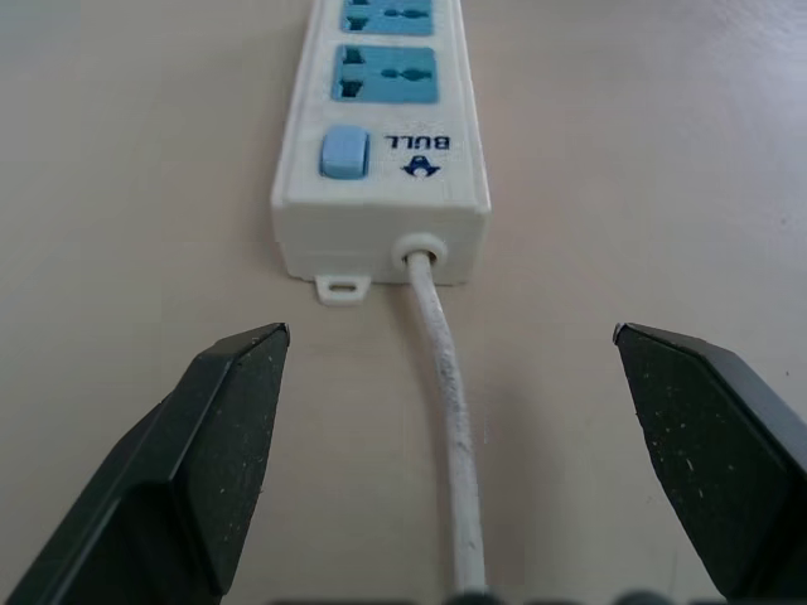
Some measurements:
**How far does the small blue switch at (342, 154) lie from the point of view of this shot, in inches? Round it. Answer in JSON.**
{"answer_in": 5}

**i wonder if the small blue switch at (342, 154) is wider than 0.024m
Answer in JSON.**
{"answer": false}

